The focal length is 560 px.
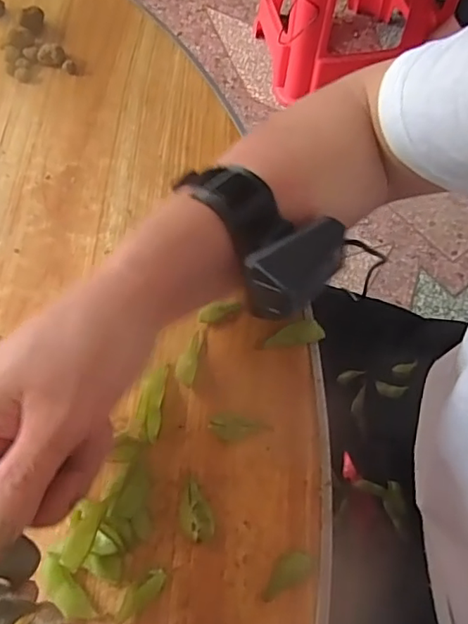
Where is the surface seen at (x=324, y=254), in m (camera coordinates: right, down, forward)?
(0.049, -0.032, 0.304)

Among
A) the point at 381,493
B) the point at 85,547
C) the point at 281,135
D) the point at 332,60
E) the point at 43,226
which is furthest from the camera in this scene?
the point at 332,60

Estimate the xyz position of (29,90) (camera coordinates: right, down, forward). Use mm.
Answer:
(-163, -177, 436)

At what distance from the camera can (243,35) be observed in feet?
4.987

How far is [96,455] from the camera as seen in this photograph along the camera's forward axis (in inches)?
10.17

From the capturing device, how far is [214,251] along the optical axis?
0.934ft

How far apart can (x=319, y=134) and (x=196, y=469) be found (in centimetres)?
20.4

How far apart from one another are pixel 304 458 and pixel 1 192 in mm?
270

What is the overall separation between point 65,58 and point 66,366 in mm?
318

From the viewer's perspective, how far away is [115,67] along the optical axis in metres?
0.446

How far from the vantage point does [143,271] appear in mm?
258

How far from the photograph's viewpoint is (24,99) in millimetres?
431

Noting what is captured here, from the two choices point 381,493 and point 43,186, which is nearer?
point 43,186

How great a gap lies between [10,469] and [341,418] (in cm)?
39.5

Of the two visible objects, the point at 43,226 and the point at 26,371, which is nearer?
the point at 26,371

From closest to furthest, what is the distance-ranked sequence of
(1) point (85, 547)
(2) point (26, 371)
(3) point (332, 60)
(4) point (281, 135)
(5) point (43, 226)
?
(2) point (26, 371), (1) point (85, 547), (4) point (281, 135), (5) point (43, 226), (3) point (332, 60)

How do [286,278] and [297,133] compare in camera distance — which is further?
[297,133]

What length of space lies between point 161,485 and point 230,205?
15.2cm

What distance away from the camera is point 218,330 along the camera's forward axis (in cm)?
34.5

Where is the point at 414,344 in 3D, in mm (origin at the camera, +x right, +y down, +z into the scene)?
(178, 31, 557)

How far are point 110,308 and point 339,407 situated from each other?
1.227 ft

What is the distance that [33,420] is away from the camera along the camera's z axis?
0.745 ft

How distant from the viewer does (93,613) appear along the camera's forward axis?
0.277m
